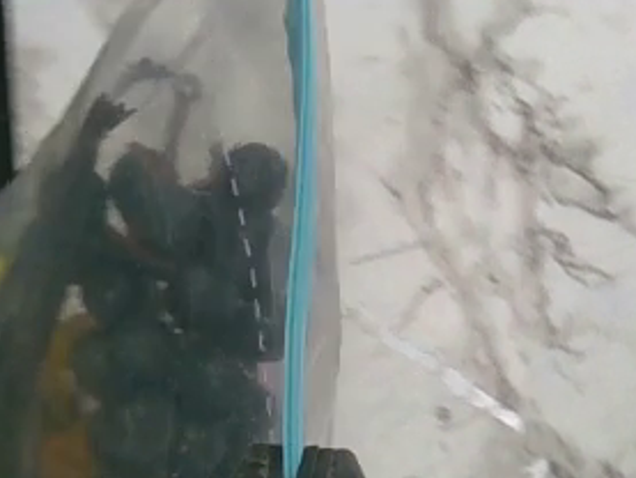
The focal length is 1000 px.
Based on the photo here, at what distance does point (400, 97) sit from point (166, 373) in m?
0.24

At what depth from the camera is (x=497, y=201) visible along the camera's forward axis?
0.38 metres

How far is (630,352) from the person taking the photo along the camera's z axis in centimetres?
35.2

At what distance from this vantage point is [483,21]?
40.9 centimetres

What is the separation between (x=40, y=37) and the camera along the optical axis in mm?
422

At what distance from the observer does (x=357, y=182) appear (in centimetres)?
38.6

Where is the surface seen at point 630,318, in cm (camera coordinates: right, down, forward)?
(11.3, 2.9, 35.7)

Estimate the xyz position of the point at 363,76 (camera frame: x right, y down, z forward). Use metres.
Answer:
(0.019, -0.063, 0.403)

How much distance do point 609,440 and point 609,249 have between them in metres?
0.07

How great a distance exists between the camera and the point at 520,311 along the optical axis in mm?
361

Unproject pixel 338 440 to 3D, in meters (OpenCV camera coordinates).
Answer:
(0.008, 0.072, 0.348)

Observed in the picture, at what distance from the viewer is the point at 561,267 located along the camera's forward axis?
366mm

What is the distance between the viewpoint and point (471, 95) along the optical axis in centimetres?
39.6

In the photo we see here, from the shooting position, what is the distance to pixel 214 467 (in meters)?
0.17
